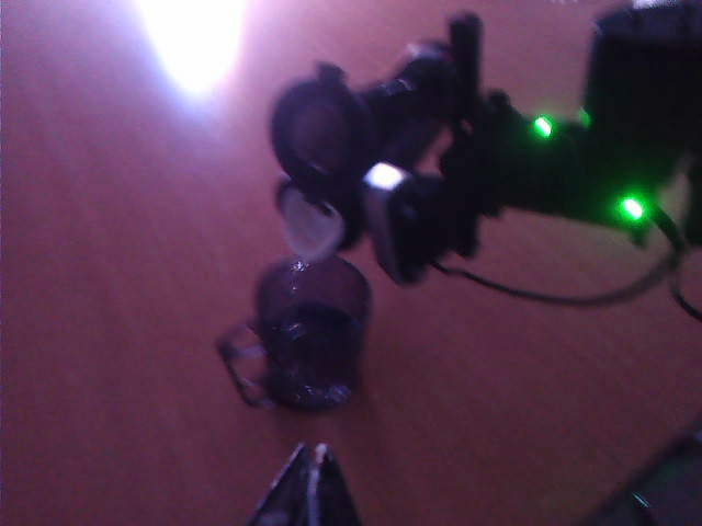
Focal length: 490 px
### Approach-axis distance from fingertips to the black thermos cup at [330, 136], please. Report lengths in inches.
4.3in in the pointing direction.

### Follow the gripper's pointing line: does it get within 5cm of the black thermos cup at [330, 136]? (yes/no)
No

